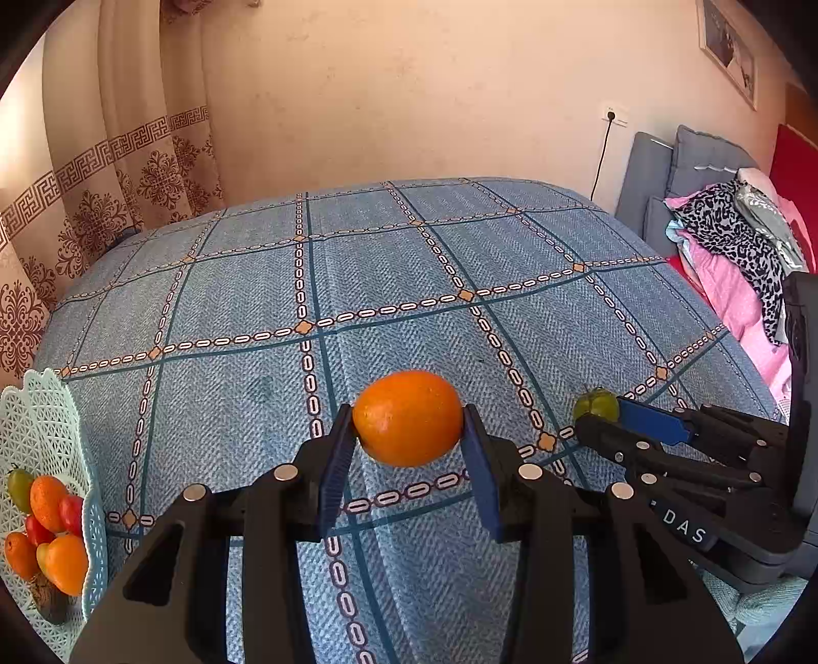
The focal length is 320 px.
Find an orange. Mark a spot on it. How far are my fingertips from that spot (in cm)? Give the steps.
Where the fingertips would meet: pixel (405, 417), depth ≈ 13.1 cm
Orange: pixel (408, 418), depth ≈ 10.4 cm
Ahead = object depth − fingertip depth = 10.4 − 13.1 = -2.7 cm
Right of the fingertips ≈ 0.1 cm
Down from the fingertips ≈ -0.7 cm
Distance = √(ahead² + right² + down²) = √((-2.7)² + 0.1² + (-0.7)²) = 2.8 cm
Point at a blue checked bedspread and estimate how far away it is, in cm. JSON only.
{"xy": [389, 266], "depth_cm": 26.9}
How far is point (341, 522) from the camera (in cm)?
13.1
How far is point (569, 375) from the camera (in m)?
0.196
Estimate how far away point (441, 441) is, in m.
0.107
